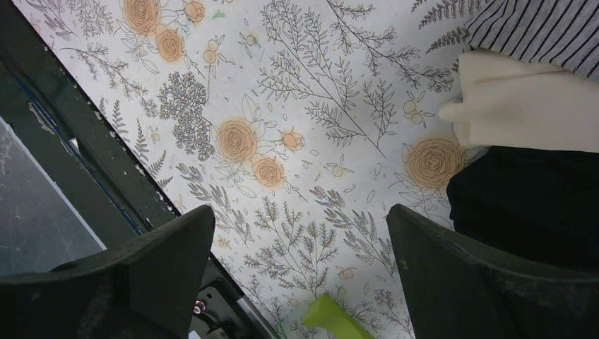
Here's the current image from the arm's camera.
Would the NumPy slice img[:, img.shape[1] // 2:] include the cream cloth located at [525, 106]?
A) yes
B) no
A) yes
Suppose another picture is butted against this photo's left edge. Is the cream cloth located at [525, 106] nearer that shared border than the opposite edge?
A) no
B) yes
A) no
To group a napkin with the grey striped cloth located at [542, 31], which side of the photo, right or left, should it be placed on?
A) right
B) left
A) right
